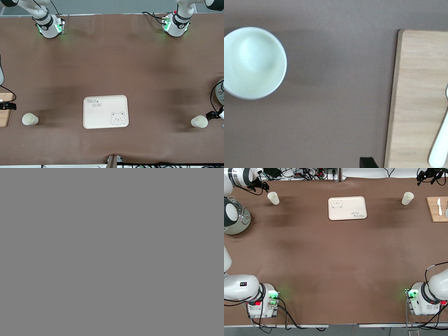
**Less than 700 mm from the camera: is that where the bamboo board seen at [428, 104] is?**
yes

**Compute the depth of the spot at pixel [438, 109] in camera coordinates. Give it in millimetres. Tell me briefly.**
The z-distance from the camera to the spot at pixel [438, 109] is 392 mm.

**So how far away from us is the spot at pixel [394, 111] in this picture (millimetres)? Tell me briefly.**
The spot at pixel [394, 111] appears at a camera distance of 385 mm.

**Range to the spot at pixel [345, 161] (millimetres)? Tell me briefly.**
The z-distance from the camera to the spot at pixel [345, 161] is 404 mm.

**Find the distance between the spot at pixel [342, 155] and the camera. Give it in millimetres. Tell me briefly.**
The depth of the spot at pixel [342, 155] is 401 mm.

